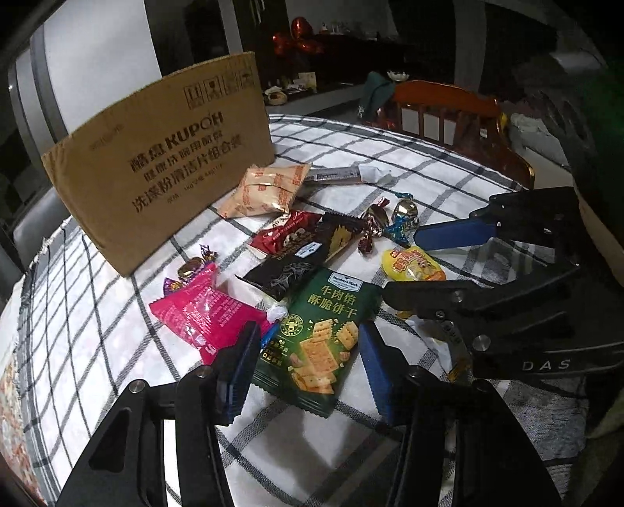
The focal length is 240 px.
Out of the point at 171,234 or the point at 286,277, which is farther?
the point at 171,234

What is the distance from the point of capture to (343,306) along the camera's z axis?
136 millimetres

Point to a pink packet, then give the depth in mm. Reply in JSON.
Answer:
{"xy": [207, 312], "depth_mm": 125}

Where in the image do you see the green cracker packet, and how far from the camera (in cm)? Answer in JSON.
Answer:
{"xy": [320, 335], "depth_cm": 12.7}

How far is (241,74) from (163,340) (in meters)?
0.255

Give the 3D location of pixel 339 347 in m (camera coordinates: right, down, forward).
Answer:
(0.016, 0.043, 0.121)

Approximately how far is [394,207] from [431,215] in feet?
0.116

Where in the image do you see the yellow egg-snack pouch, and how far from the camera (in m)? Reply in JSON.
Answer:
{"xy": [413, 265], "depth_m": 0.141}

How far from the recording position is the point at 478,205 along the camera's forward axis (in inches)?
7.75

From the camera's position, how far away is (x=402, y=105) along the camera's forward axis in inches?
17.59

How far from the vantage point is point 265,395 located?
0.118 meters

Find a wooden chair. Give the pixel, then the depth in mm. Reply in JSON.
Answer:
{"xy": [449, 117], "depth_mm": 433}

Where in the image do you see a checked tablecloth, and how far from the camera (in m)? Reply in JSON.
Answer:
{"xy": [390, 187], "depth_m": 0.225}

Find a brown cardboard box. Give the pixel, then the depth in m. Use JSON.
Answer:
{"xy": [164, 156], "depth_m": 0.170}

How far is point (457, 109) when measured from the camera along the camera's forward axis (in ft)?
1.345

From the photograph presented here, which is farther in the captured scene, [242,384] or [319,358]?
[319,358]

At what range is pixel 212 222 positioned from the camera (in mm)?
223

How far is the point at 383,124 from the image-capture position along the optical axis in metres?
0.461

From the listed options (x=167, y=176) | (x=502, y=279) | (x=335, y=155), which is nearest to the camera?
(x=502, y=279)

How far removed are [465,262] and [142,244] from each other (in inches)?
11.20

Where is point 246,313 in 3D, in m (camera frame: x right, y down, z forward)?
(-0.037, 0.028, 0.135)

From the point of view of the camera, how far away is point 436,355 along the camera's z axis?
0.117m

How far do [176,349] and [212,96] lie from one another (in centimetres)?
22.1
